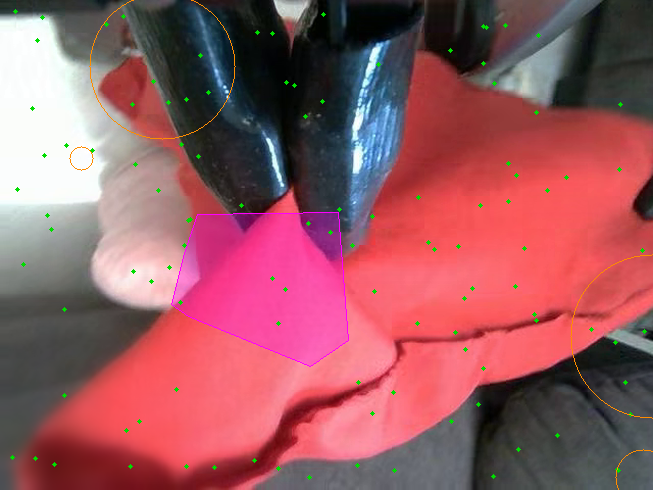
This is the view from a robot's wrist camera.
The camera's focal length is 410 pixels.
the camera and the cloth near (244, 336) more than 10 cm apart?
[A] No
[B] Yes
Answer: [A] No
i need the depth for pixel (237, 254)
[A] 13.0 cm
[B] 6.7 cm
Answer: [B] 6.7 cm
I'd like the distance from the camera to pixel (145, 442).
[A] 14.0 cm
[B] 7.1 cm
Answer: [B] 7.1 cm
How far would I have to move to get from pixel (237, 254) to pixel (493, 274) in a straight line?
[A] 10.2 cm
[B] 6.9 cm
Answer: [A] 10.2 cm
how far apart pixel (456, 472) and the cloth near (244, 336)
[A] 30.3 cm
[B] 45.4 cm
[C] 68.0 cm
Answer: [A] 30.3 cm
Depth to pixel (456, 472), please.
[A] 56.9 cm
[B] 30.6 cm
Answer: [B] 30.6 cm
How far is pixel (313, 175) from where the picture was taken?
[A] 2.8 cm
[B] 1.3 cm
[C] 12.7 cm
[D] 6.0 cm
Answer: [D] 6.0 cm
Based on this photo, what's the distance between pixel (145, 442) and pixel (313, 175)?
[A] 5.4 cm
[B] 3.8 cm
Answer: [A] 5.4 cm
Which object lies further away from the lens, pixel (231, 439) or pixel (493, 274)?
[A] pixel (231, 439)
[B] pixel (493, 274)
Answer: [B] pixel (493, 274)
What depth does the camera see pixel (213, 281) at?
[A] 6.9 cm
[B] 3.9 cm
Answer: [A] 6.9 cm
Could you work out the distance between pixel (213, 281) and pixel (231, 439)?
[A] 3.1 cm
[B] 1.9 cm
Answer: [A] 3.1 cm
